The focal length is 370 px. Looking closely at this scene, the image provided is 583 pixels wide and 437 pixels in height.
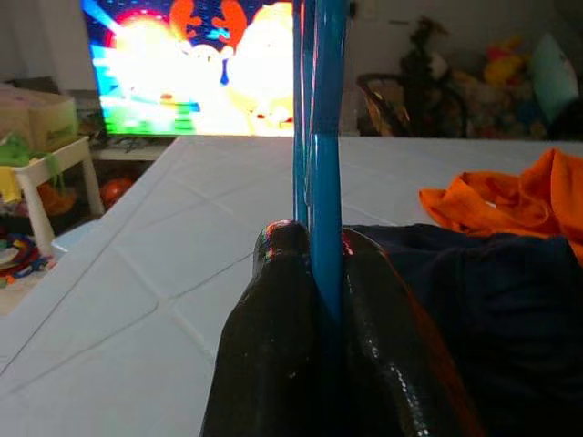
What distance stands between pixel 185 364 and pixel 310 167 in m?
0.172

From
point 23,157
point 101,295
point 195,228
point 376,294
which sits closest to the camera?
point 376,294

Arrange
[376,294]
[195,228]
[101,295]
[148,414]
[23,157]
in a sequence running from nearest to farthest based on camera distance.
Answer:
[376,294] < [148,414] < [101,295] < [195,228] < [23,157]

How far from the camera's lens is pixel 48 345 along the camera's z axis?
0.713 ft

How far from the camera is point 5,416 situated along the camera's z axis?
17.7 cm

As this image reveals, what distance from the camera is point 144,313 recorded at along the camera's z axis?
0.245m

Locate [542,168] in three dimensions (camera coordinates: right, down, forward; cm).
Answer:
(19.0, -3.7, 28.5)

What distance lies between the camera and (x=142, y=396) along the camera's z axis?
0.189 m

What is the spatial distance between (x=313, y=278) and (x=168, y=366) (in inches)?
6.72

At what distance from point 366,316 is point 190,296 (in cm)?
22.3

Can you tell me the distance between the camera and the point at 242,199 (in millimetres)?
420

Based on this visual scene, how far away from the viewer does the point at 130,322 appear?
0.776 ft

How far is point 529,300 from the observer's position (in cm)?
13.2

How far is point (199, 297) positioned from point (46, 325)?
95mm

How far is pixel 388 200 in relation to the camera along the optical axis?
43.3 centimetres

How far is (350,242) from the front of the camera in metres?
0.080

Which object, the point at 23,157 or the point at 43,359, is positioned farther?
the point at 23,157

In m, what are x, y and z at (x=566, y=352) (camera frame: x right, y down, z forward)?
(0.093, 0.047, 0.127)

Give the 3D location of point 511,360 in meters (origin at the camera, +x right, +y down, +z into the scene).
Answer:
(0.079, 0.052, 0.135)

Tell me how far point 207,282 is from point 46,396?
117 millimetres

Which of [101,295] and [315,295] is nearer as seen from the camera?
[315,295]

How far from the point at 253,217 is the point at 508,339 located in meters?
0.280

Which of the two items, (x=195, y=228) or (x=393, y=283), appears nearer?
(x=393, y=283)
